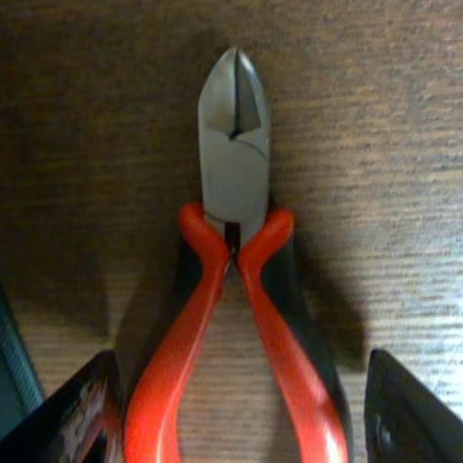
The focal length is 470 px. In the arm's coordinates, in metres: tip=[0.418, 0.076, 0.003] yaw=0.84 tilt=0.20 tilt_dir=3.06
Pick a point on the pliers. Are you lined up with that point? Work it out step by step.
Pliers: at (232, 232)
Where the gripper would land: (253, 348)
Offset right in the picture ≈ -0.003 m
Offset up in the picture ≈ 0.029 m
Picture right, in the arm's axes = (cos(yaw), sin(yaw)) = (cos(0.84), sin(0.84)) = (0.667, 0.745)
Picture up, in the arm's axes = (-sin(yaw), cos(yaw)) = (-0.745, 0.667)
Move = offset right × picture right + offset up × picture up = -0.003 × (0.667, 0.745) + 0.029 × (-0.745, 0.667) = (-0.024, 0.017) m
Target = tip + move = (0.418, 0.076) + (-0.024, 0.017) = (0.394, 0.093) m
Distance to move = √((-0.024)² + 0.017²) = 0.029 m
Lined up (within 0.02 m)? 0.029 ≥ 0.02, so no
